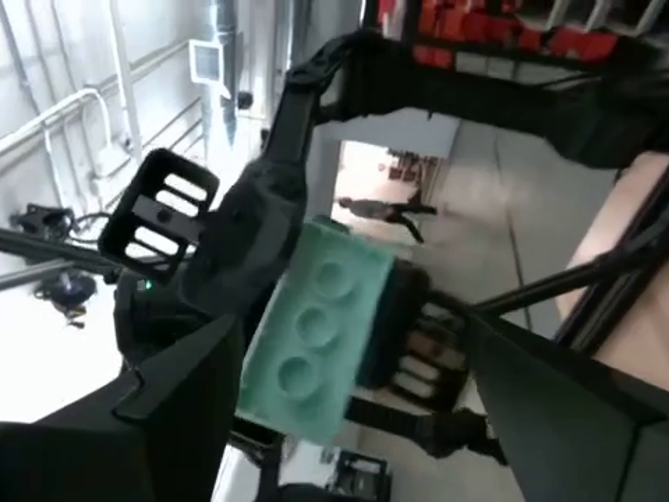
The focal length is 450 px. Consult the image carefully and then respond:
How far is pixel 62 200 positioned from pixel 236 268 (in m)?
2.953

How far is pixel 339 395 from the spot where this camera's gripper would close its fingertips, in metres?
0.040

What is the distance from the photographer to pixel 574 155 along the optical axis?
0.474 metres

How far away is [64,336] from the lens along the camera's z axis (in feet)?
9.710

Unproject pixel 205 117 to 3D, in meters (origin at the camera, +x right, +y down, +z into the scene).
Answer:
(-1.174, -1.207, 4.015)

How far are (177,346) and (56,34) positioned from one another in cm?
300.6

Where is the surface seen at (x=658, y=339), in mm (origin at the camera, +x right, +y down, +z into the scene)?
(363, 99, 517)

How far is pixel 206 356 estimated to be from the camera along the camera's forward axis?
0.078 metres

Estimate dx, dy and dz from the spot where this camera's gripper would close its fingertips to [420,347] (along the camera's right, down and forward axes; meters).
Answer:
(0.036, 0.028, 0.110)

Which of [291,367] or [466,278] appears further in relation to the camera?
[466,278]

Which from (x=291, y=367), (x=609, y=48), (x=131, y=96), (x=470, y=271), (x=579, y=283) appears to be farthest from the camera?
(x=470, y=271)

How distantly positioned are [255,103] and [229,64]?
0.625 meters

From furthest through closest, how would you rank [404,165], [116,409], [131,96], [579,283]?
[404,165], [131,96], [579,283], [116,409]

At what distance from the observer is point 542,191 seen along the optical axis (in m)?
3.202

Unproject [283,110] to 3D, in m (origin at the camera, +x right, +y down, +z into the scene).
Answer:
(-0.049, -0.134, 0.430)

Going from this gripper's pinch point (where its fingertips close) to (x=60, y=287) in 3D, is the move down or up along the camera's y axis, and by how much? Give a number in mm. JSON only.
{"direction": "down", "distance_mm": 205}

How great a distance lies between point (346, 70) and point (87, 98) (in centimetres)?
279.7

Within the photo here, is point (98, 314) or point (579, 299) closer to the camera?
point (579, 299)

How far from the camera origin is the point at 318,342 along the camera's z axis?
144 mm

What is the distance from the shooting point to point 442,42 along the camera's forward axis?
2.250 metres

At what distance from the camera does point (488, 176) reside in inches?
177.01

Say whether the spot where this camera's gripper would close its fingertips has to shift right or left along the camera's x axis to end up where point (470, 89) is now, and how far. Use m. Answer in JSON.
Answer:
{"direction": "right", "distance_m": 0.138}

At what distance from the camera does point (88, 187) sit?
2.840 m

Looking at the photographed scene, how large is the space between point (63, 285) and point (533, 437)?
10.051 feet

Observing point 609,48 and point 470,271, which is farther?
point 470,271

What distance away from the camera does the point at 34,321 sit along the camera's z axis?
267.5 cm

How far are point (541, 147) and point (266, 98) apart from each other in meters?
2.507
